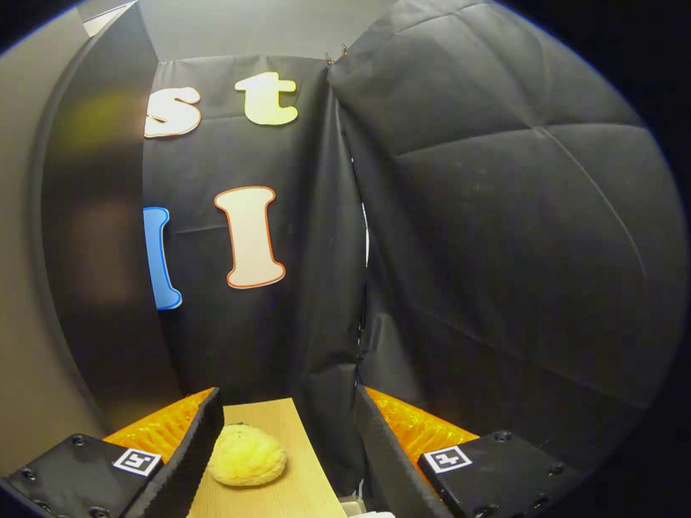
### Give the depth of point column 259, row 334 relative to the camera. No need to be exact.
712 millimetres or so.

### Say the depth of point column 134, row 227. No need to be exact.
Looks like 357 millimetres.

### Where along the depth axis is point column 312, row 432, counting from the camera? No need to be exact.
It's roughly 759 millimetres from the lens.

